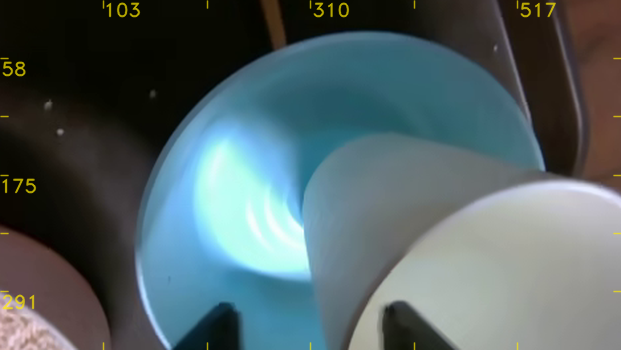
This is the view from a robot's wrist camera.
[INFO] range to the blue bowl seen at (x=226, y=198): 14.6 cm.
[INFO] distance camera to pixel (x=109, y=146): 14.1 cm.
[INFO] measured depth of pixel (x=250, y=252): 15.4 cm.
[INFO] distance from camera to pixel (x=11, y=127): 13.4 cm.
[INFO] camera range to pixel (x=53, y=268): 13.9 cm.
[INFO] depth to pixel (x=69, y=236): 14.8 cm.
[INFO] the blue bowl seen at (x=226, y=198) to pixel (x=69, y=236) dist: 5.7 cm.
